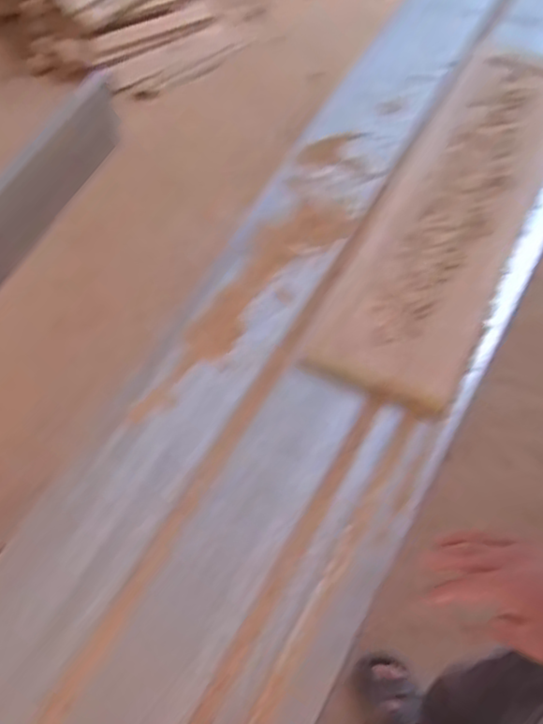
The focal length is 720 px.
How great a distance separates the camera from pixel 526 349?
5.696 feet

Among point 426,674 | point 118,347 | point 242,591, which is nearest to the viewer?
point 242,591

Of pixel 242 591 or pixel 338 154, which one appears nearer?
pixel 242 591

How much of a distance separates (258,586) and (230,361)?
0.243m

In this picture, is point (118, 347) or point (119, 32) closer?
point (118, 347)

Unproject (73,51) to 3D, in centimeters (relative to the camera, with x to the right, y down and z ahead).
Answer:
(-53.7, -82.0, 205.9)

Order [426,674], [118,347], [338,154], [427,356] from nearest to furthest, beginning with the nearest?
1. [427,356]
2. [338,154]
3. [426,674]
4. [118,347]

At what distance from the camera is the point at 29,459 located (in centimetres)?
143.5

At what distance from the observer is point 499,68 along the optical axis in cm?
93.8

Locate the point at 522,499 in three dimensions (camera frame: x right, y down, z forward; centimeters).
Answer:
(56.1, 31.1, 159.7)

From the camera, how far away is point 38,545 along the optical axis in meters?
0.600

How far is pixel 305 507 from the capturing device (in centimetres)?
63.6

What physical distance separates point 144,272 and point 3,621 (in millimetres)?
1414

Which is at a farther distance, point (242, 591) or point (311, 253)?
point (311, 253)

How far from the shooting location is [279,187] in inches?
33.85

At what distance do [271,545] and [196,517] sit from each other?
2.77 inches

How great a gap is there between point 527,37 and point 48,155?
647 millimetres

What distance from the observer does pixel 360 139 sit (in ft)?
2.923

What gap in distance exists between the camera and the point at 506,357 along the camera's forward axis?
1.710 m

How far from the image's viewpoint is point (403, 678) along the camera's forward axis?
1262mm

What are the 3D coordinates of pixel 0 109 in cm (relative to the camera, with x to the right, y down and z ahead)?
(-78.5, -71.3, 217.0)

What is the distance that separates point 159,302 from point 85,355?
0.786 ft

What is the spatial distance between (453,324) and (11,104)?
1818mm
